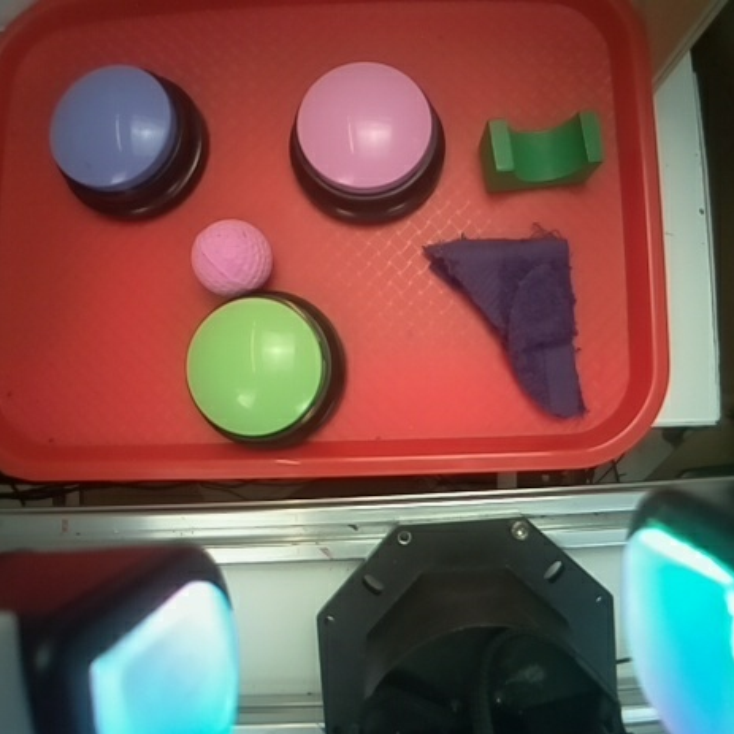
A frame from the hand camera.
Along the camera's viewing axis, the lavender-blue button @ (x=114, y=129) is 256 mm out.
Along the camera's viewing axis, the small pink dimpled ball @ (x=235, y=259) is 256 mm out.
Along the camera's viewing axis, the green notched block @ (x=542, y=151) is 281 mm out.
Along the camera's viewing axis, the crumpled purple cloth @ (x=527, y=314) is 275 mm out.
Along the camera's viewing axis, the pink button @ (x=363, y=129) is 260 mm out.
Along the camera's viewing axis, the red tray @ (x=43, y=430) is 289 mm out.
